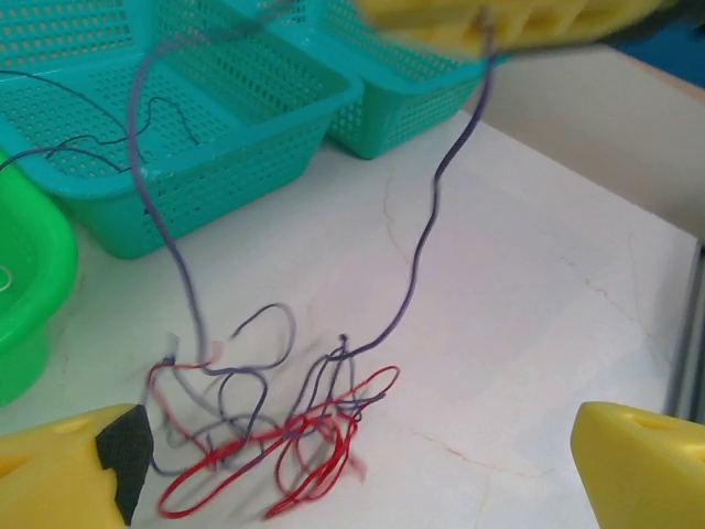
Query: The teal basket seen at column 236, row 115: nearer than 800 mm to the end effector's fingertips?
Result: yes
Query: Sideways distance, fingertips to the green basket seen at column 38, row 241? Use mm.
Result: 161 mm to the left
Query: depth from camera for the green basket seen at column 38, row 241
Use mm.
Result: 215 mm
